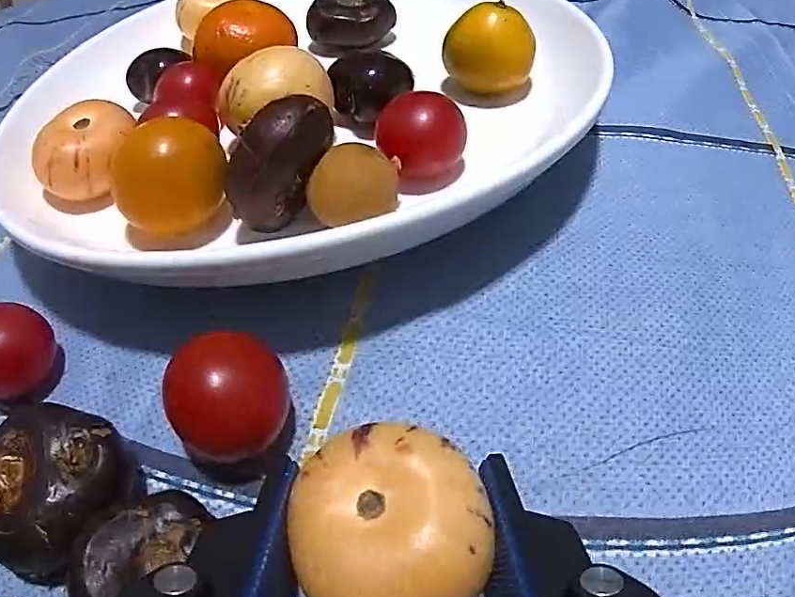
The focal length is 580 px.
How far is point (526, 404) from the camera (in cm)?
14.1
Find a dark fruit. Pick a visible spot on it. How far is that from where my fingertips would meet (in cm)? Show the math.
Where the fingertips would meet: pixel (395, 485), depth ≈ 12.9 cm
Dark fruit: pixel (274, 158), depth ≈ 14.9 cm
Forward = object depth - fingertip depth = 14.9 - 12.9 = 2.0 cm
Right of the fingertips ≈ -3.2 cm
Down from the fingertips ≈ -8.2 cm
Distance = √(forward² + right² + down²) = √(2.0² + (-3.2)² + (-8.2)²) = 9.0 cm
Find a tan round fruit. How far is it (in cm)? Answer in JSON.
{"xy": [389, 510], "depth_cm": 9.5}
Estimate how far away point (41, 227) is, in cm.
16.7
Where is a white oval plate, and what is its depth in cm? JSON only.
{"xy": [562, 30], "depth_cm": 21.5}
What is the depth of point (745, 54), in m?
0.261
